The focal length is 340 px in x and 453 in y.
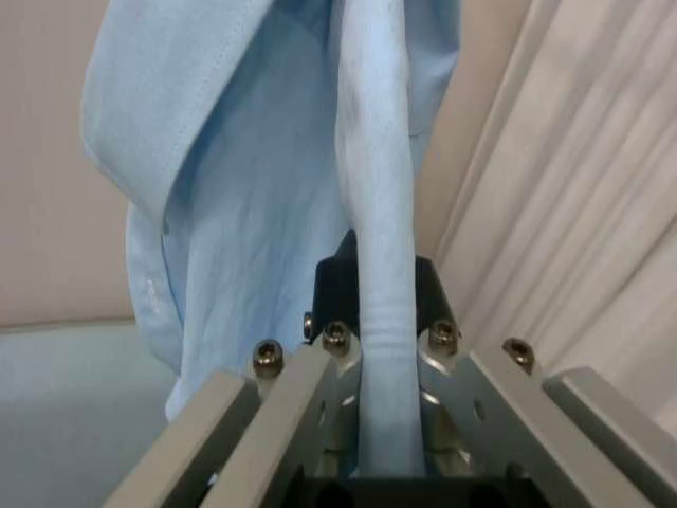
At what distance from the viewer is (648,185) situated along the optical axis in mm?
470

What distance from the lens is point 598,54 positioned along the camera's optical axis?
0.493 metres

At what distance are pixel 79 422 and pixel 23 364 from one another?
115 mm

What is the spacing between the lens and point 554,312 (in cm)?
57.4

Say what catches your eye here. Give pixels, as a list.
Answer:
- shirt (379, 266)

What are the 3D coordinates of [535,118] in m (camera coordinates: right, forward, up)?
(0.334, 0.569, 0.173)

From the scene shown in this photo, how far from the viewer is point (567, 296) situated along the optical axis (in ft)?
1.830

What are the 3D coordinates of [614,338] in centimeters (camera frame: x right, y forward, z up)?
(42.4, 51.7, -9.3)

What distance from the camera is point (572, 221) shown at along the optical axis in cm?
53.9

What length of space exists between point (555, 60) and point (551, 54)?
0.033 ft

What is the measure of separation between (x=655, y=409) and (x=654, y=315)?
104 mm

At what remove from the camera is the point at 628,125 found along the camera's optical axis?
47.6 centimetres

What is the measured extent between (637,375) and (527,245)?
0.678 feet

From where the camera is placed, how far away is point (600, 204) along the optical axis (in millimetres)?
511

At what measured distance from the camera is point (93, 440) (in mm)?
613
